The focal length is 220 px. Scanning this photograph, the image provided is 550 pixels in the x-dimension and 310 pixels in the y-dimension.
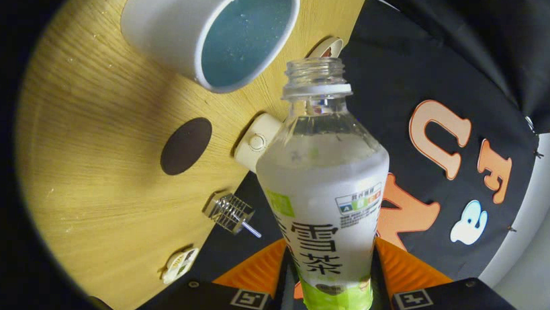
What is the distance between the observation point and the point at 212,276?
0.670 m

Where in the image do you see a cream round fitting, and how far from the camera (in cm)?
(257, 141), 42.1 cm

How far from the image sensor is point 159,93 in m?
0.185

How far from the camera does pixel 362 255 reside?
0.319 ft

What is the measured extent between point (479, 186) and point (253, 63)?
1041mm

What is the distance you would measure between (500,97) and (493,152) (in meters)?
0.371

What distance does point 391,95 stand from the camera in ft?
2.217

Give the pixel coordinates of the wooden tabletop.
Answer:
(101, 97)

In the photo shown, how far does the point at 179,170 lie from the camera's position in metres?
0.309

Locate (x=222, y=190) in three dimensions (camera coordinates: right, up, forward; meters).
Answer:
(-0.139, -0.104, 0.557)

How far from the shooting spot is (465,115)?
65.1 centimetres

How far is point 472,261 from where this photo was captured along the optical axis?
0.612m

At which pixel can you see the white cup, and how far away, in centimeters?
(208, 27), 6.4 centimeters

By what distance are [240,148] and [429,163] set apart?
0.652m

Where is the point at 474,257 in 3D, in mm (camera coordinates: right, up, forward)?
(895, -611, 613)

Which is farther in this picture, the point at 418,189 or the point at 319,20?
the point at 418,189

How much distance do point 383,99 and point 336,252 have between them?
0.733 m

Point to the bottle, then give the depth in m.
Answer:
(326, 191), 0.076 m

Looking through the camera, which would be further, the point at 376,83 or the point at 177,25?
the point at 376,83

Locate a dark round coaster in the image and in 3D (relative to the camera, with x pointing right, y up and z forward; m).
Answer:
[185,146], at (-0.124, 0.012, 0.286)

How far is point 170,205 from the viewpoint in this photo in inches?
13.40

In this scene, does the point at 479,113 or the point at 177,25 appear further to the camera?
the point at 479,113
